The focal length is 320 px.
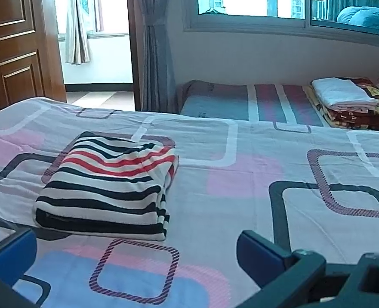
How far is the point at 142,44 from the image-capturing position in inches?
84.45

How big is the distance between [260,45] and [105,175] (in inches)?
73.96

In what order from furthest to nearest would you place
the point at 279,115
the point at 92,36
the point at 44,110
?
the point at 92,36
the point at 279,115
the point at 44,110

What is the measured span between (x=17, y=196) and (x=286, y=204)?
1.726 ft

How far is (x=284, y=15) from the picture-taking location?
2.160m

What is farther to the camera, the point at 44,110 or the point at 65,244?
the point at 44,110

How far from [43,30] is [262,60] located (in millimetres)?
1750

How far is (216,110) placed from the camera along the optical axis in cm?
178.3

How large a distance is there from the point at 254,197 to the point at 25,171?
0.495m

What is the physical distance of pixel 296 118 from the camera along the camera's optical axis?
5.528ft

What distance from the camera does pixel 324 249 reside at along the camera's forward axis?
18.08 inches

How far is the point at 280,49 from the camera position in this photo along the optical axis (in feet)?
6.989

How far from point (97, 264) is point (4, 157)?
16.95 inches

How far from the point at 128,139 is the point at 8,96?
5.668ft

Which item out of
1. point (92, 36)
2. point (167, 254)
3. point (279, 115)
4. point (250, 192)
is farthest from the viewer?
point (92, 36)

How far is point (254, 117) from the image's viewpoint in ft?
5.565

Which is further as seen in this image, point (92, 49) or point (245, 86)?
point (92, 49)

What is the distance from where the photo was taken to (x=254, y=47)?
2.152m

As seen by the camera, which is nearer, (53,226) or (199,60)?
(53,226)

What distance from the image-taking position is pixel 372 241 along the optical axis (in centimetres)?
46.9

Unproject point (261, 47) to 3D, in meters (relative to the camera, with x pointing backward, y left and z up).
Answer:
(-2.144, -0.520, 0.743)

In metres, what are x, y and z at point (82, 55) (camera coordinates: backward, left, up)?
(-3.847, 1.359, 1.289)

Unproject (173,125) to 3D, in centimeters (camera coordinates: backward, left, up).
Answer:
(-86.1, 4.2, 7.8)
